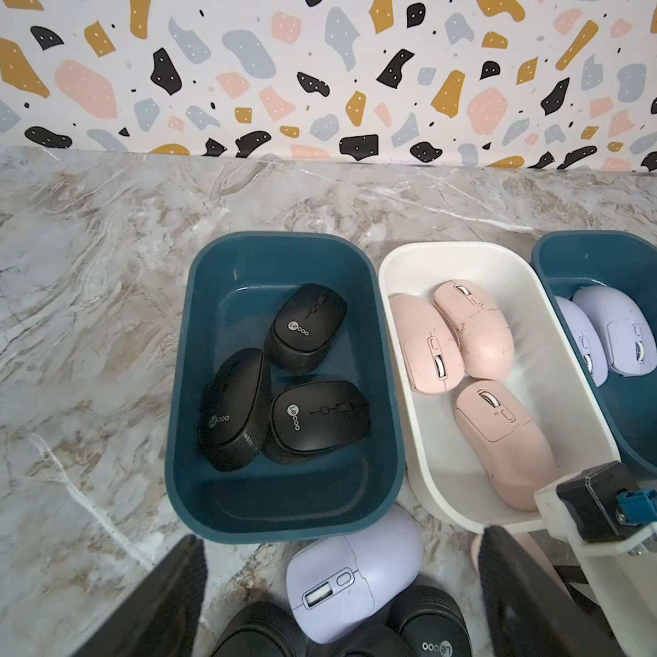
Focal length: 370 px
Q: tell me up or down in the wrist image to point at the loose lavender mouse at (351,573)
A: down
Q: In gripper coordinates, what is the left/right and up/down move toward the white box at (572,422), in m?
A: right 0.205 meters / down 0.114 meters
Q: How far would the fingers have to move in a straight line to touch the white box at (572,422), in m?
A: 0.303 meters
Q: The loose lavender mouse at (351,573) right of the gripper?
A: yes
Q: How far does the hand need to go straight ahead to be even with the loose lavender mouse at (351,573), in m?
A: 0.097 meters
